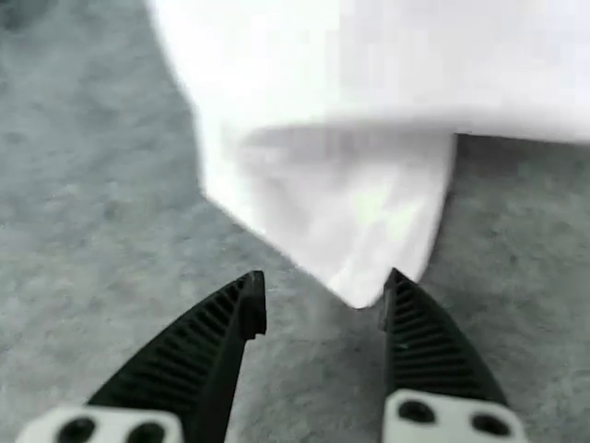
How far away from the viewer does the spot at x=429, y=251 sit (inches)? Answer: Approximately 6.8 in.
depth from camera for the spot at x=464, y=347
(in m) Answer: The camera is 0.094 m from the spot at x=464, y=347.
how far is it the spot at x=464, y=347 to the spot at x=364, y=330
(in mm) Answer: The distance is about 85 mm.
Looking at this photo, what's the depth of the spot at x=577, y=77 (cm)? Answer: Its depth is about 16.1 cm.
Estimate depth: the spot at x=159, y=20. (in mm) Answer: 161 mm.
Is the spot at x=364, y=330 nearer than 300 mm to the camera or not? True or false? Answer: True
